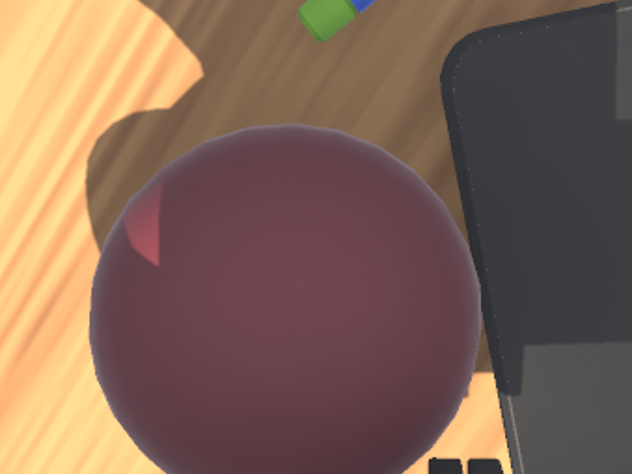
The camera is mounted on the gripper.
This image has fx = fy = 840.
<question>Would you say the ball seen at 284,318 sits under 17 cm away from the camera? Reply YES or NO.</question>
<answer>YES</answer>
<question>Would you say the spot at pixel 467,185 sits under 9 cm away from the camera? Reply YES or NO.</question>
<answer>NO</answer>
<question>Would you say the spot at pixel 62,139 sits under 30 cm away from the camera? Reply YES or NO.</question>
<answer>YES</answer>
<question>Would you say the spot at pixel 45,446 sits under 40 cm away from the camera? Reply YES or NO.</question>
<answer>YES</answer>
